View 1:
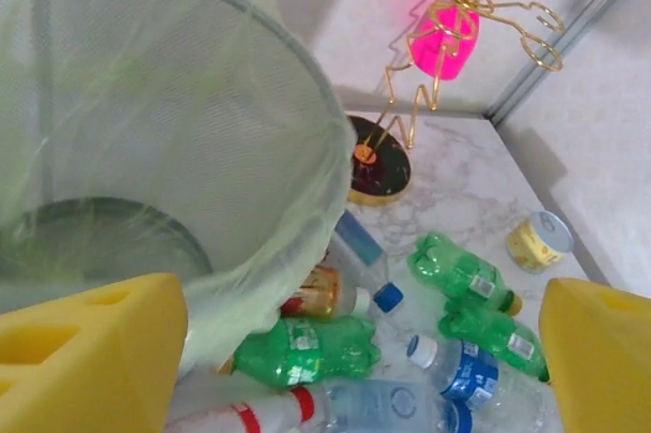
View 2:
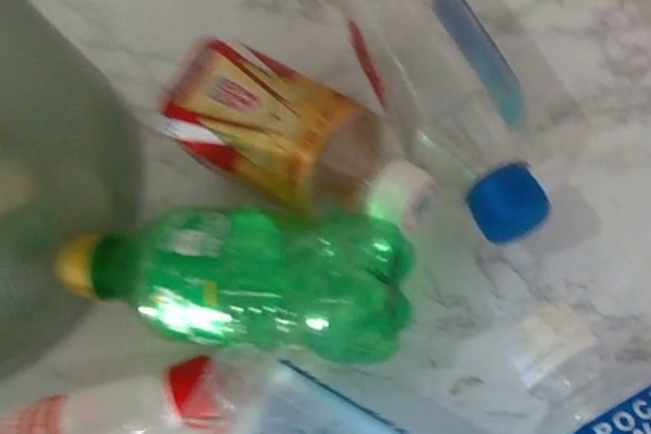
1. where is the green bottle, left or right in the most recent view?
left
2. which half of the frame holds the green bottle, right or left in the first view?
right
